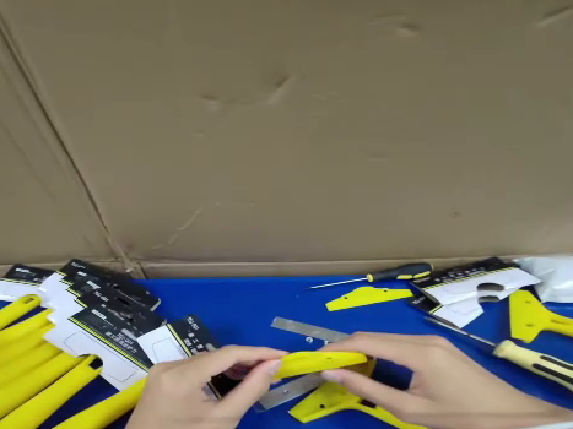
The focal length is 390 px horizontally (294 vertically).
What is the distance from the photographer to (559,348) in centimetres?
37.0

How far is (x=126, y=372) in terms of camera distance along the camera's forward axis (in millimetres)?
309

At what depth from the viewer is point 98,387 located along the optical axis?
0.295 meters

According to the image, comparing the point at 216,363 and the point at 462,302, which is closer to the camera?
the point at 216,363

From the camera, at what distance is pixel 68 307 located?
0.350 meters

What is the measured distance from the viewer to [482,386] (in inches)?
9.83

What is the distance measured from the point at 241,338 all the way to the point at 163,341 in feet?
0.267

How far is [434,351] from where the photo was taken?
0.845 feet

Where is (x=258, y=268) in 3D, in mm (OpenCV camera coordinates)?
(-36, 88, 473)

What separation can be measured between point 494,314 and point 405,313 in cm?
8.9

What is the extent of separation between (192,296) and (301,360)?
0.202 metres

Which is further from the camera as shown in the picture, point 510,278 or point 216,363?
point 510,278

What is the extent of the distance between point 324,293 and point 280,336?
10.0 cm

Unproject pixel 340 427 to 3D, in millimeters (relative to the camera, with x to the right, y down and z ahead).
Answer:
(47, 232, 281)

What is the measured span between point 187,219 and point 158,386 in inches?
9.01

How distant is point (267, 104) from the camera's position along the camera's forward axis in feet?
1.072

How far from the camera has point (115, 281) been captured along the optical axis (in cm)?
42.9

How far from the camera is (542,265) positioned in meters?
0.471

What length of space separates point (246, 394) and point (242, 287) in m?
0.225

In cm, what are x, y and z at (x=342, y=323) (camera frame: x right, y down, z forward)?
(6.0, 15.5, 40.2)
